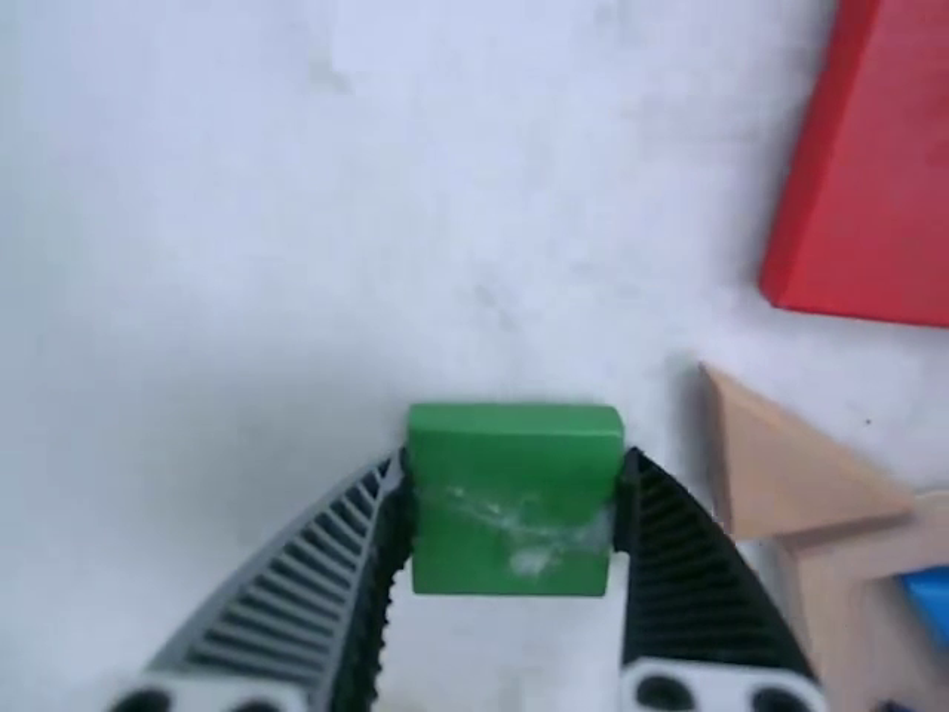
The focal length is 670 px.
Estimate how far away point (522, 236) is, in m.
0.103
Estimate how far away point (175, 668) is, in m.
0.078
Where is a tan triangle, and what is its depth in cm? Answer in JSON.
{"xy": [771, 467], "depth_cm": 11.3}
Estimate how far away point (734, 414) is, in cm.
11.0
